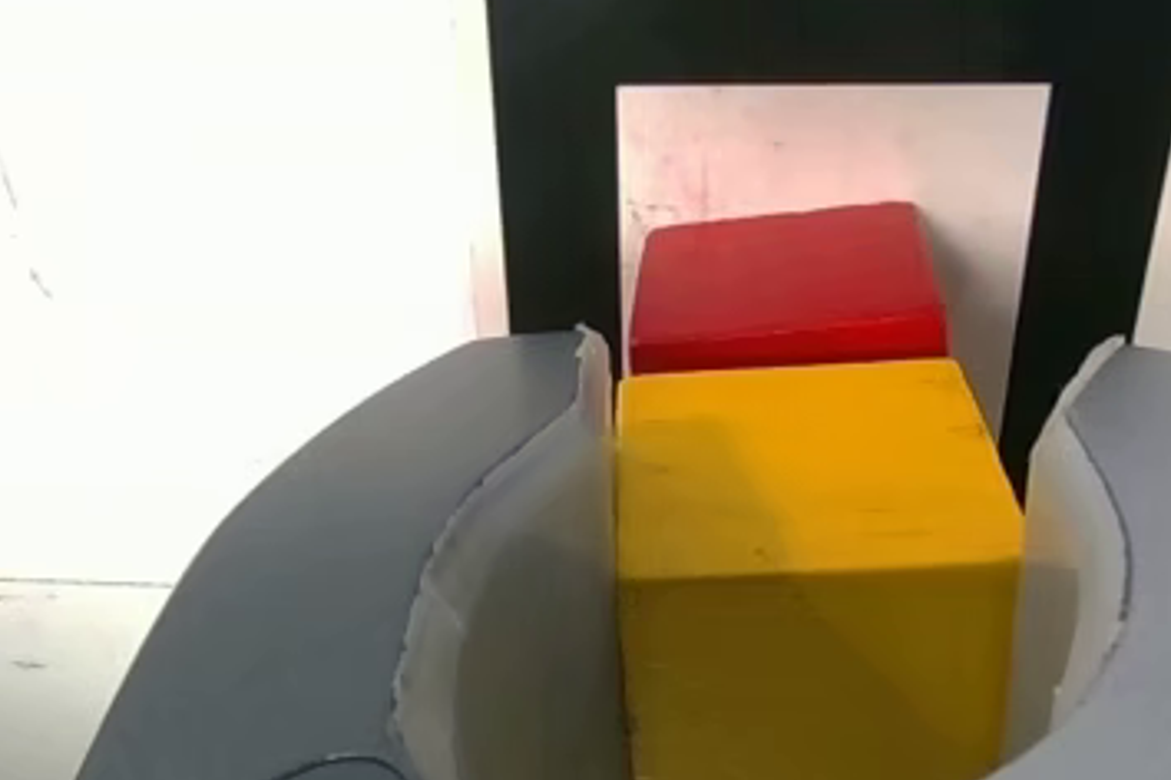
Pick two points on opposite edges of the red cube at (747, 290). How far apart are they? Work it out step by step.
Actual span ≈ 3.8 cm
Opposite edges: (635, 298), (935, 278)
Apparent span = √((935 - 635)² + (298 - 278)²) = 301 px
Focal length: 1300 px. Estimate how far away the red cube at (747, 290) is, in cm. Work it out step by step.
Distance = focal length · actual span / apparent span = 1300 · 3.8 / 301 = 16.4 cm
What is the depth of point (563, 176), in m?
0.192
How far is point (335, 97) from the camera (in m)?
0.189
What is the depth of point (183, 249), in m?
0.203
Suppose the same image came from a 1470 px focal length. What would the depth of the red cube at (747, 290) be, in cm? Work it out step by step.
Distance = focal length · actual span / apparent span = 1470 · 3.8 / 301 = 18.6 cm
